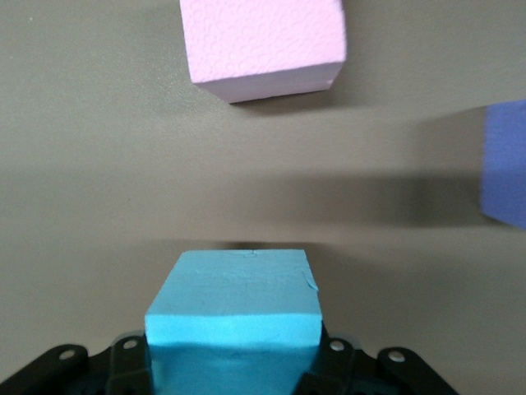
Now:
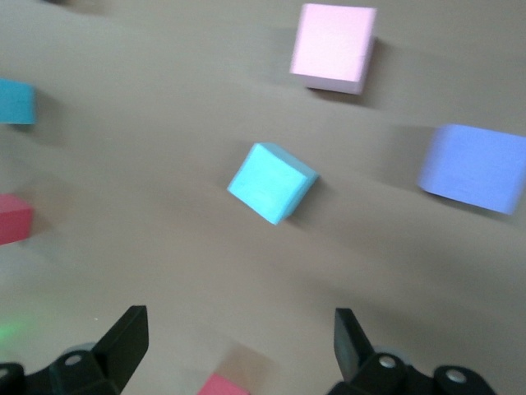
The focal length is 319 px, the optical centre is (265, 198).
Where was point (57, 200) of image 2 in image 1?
out of view
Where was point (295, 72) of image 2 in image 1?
[202, 79]
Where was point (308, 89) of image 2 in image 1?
[234, 106]
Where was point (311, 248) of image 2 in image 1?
hidden
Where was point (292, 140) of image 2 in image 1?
[236, 204]
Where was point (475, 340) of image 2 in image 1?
out of view
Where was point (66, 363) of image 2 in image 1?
on the gripper
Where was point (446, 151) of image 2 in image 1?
out of view
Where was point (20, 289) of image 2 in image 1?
out of view
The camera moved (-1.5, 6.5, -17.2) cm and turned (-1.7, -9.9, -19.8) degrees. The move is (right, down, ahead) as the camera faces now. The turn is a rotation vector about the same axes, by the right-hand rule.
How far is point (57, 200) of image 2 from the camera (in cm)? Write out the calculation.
In image 1: out of view, so can't triangulate
Depth by eye ≈ 51.1 cm
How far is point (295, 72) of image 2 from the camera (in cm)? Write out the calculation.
In image 1: (202, 79)
Lens distortion: small
Without the rotation = (202, 79) rotated by (1.7, 9.9, 19.8) degrees = (302, 64)
Disparity in y = 64 − 72 = -8 px, too small to triangulate
Depth by eye ≈ 29.4 cm
